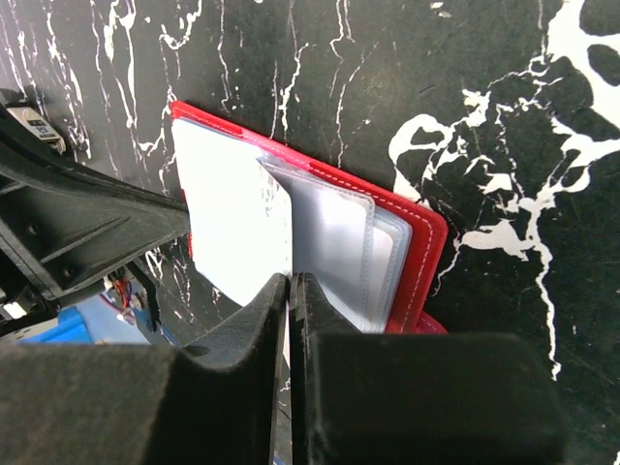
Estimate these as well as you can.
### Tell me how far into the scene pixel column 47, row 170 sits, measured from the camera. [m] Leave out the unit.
0.193

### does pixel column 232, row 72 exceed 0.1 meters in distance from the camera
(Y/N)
Y

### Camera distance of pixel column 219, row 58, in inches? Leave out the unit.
6.6

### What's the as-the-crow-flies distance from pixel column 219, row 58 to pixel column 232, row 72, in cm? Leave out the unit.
1.0

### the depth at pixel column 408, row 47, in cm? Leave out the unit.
10.9

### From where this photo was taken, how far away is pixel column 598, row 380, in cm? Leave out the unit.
10.7

